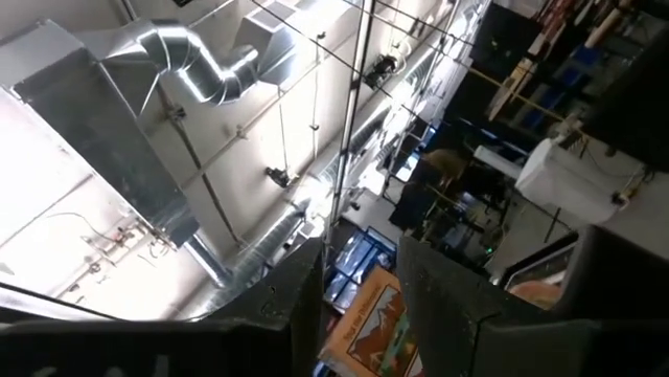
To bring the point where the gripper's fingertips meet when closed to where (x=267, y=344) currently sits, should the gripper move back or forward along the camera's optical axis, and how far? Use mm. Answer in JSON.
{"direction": "back", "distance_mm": 59}

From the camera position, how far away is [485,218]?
5007 millimetres

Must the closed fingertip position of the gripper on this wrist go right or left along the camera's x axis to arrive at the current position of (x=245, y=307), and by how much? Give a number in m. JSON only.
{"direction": "left", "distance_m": 0.027}

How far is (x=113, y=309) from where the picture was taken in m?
3.099

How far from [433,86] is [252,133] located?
345.5 centimetres

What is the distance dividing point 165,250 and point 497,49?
11.381 feet

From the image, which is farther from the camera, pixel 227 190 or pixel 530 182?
pixel 227 190

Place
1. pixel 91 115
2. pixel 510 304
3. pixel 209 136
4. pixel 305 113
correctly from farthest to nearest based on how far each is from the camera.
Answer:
1. pixel 305 113
2. pixel 209 136
3. pixel 91 115
4. pixel 510 304

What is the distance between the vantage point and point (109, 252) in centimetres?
271.9

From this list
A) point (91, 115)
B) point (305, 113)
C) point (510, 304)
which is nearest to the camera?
point (510, 304)

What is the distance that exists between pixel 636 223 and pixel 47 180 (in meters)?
3.805

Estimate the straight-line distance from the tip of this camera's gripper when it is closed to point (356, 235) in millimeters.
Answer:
5344

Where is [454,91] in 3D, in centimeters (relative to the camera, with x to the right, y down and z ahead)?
(198.8, -160.3, 542.6)

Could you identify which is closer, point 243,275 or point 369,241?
point 243,275

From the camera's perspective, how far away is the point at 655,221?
2.005 m

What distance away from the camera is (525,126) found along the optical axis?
15.205 ft

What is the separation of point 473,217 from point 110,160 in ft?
15.161

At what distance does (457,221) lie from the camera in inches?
197.73

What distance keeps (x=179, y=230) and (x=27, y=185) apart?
1115 mm

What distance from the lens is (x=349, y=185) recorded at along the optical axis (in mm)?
5507

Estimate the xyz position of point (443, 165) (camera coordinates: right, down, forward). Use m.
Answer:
(1.670, -0.369, 4.998)

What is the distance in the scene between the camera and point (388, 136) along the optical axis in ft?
18.630

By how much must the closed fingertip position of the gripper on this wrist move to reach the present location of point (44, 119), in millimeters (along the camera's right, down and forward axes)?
(-1328, -344, 1418)

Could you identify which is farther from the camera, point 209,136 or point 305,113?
point 305,113

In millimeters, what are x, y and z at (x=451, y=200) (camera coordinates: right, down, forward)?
(1795, 146, 5040)

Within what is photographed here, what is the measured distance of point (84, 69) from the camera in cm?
154.5

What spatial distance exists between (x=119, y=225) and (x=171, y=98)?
1150 millimetres
